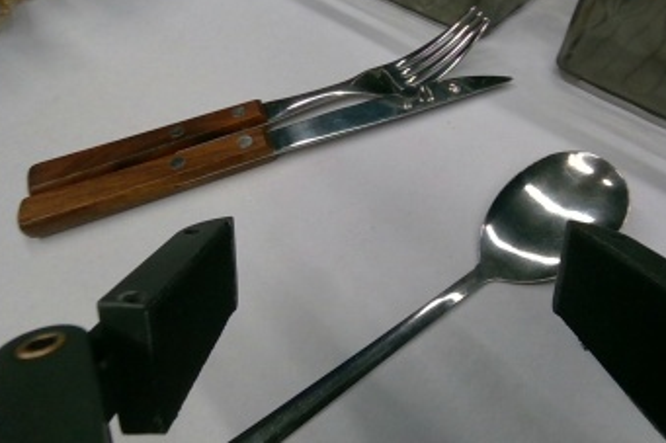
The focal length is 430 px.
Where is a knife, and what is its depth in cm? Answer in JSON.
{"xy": [73, 203], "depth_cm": 15.6}
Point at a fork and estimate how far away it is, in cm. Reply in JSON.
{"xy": [395, 77], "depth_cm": 18.9}
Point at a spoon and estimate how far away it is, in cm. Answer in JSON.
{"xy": [571, 188], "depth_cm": 13.2}
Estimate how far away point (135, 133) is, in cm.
19.0
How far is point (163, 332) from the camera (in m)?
0.062
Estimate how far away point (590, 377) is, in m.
0.118
